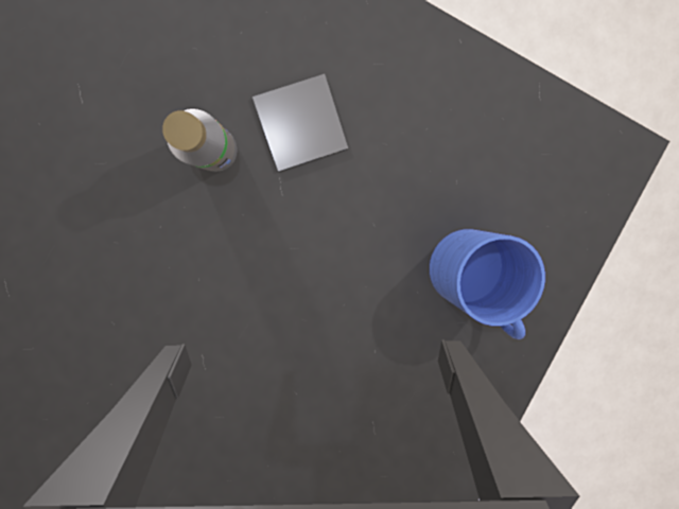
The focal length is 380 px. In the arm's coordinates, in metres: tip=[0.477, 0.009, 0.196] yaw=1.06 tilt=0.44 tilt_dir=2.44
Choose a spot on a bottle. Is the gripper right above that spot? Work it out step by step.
Bottle: at (199, 140)
Where the gripper would land: (307, 253)
Gap right in the image: about -0.082 m
Gap up in the image: about 0.108 m
Image right, in the arm's axes = (cos(yaw), sin(yaw)) = (cos(1.06), sin(1.06)) = (0.489, 0.872)
Image up, in the arm's axes = (-sin(yaw), cos(yaw)) = (-0.872, 0.489)
Move = gap right * image right + gap up * image up = -0.082 * (0.489, 0.872) + 0.108 * (-0.872, 0.489) = (-0.134, -0.019) m
Goal = tip + move = (0.477, 0.009) + (-0.134, -0.019) = (0.343, -0.010) m
Distance to move = sqrt((-0.134)^2 + (-0.019)^2) = 0.135 m
Lined up (within 0.02 m)? 0.135 >= 0.02, so no
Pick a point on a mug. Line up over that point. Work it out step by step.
Mug: at (489, 277)
Where the gripper would land: (307, 253)
Gap right in the image: about 0.214 m
Gap up in the image: about -0.035 m
Image right, in the arm's axes = (cos(yaw), sin(yaw)) = (cos(1.06), sin(1.06)) = (0.489, 0.872)
Image up, in the arm's axes = (-sin(yaw), cos(yaw)) = (-0.872, 0.489)
Move = gap right * image right + gap up * image up = 0.214 * (0.489, 0.872) + (-0.035) * (-0.872, 0.489) = (0.135, 0.169) m
Goal = tip + move = (0.477, 0.009) + (0.135, 0.169) = (0.612, 0.178) m
Distance to move = sqrt(0.135^2 + 0.169^2) = 0.216 m
Lined up already (within 0.02 m)? 0.216 >= 0.02, so no
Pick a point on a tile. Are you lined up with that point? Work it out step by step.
Tile: at (300, 122)
Where the gripper would land: (307, 253)
Gap right in the image: about -0.003 m
Gap up in the image: about 0.142 m
Image right, in the arm's axes = (cos(yaw), sin(yaw)) = (cos(1.06), sin(1.06)) = (0.489, 0.872)
Image up, in the arm's axes = (-sin(yaw), cos(yaw)) = (-0.872, 0.489)
Move = gap right * image right + gap up * image up = -0.003 * (0.489, 0.872) + 0.142 * (-0.872, 0.489) = (-0.125, 0.067) m
Goal = tip + move = (0.477, 0.009) + (-0.125, 0.067) = (0.352, 0.076) m
Distance to move = sqrt((-0.125)^2 + 0.067^2) = 0.142 m
Lined up (within 0.02 m)? 0.142 >= 0.02, so no
